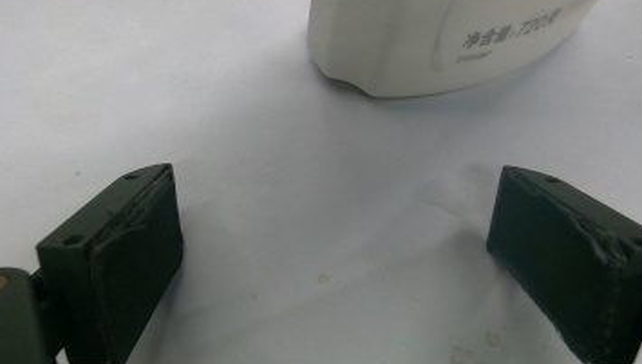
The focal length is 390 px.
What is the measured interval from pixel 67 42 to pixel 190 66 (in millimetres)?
44

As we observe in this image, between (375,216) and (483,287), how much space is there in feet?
0.107

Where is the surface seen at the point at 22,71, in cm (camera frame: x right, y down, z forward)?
(-9.6, -3.6, 12.4)

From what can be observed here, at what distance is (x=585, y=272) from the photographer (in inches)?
2.62

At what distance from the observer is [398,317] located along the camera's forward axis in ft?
0.314

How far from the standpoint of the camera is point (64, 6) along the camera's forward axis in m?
0.138

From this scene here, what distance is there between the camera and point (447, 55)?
10.8 centimetres

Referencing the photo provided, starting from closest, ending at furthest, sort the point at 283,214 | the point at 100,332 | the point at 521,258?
the point at 100,332
the point at 521,258
the point at 283,214

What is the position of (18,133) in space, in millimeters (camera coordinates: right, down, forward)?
(-90, -15, 114)

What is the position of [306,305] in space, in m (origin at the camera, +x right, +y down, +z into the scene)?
(-0.004, 0.030, 0.096)

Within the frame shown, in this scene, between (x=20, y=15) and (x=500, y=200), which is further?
(x=20, y=15)

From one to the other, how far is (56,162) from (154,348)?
0.202 feet

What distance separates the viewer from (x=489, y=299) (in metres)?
0.099

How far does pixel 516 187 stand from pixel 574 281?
23mm

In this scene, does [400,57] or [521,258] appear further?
[400,57]

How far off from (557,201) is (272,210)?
66 millimetres

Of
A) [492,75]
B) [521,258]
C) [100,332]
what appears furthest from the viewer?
[492,75]

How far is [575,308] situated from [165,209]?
0.081 meters

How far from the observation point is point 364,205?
0.109m

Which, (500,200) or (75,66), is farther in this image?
(75,66)

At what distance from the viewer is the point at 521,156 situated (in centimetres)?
11.8

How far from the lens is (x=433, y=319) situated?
0.315ft

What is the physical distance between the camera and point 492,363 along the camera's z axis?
0.092m
